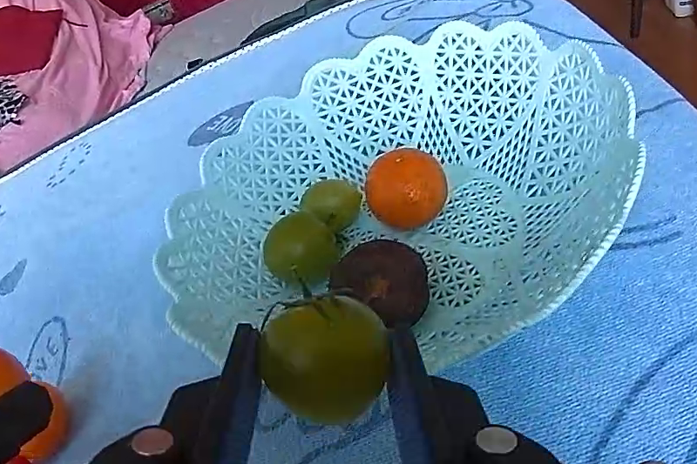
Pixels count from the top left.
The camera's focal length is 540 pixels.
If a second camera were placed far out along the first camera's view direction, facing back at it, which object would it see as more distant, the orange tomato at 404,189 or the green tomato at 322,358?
The green tomato.
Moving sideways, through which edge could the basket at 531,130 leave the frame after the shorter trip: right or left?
Right.
